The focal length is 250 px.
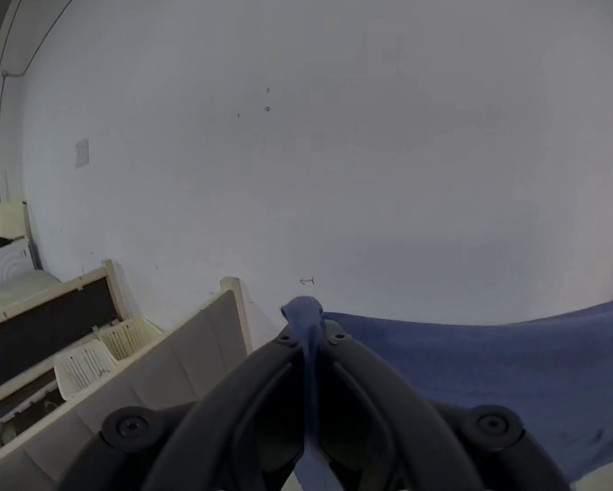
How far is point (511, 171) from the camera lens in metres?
0.526

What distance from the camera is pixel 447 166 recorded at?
58.3cm

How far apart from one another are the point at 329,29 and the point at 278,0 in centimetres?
22.4

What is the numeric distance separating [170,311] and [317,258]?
0.807 meters

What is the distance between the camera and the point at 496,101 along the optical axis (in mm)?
481

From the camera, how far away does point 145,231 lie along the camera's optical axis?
3.260 feet

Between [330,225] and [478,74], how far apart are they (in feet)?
2.016

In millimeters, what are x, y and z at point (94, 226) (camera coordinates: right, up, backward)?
(-1242, 76, -1153)

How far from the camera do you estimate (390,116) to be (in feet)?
1.934

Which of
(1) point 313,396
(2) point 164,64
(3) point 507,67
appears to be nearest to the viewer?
(1) point 313,396

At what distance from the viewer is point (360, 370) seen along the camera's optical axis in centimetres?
7.2

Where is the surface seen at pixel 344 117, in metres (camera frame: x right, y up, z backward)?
(0.104, 0.345, -0.627)

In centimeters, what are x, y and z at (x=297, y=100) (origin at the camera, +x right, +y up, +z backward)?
(-2.8, 41.3, -64.8)

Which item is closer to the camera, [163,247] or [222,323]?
[222,323]

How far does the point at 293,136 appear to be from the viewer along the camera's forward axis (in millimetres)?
685

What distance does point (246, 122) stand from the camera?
713 millimetres

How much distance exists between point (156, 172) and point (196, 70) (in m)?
0.432

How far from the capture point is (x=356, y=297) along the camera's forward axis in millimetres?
777

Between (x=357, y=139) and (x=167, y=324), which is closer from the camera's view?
(x=357, y=139)

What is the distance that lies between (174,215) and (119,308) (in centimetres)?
76.3

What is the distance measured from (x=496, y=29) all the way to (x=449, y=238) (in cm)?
64.7

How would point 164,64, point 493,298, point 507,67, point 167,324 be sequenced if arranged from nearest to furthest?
point 507,67
point 493,298
point 164,64
point 167,324

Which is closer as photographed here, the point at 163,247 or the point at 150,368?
the point at 150,368
